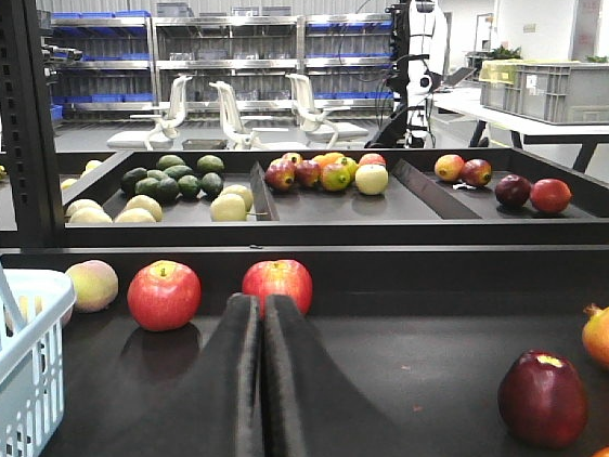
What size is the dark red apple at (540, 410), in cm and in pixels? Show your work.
Actual span ~ 8.5 cm
Edge pixels: (530, 442), (559, 356)
Apparent span = sqrt((559 - 530)**2 + (442 - 356)**2) = 91 px
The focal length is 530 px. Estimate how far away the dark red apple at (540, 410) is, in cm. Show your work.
Depth = focal length * actual span / apparent span = 530 * 8.5 / 91 = 49.5 cm
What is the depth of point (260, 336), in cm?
10.0
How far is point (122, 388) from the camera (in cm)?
62.0
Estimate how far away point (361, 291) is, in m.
0.857
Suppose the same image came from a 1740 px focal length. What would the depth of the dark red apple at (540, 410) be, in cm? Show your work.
Depth = focal length * actual span / apparent span = 1740 * 8.5 / 91 = 162.5 cm
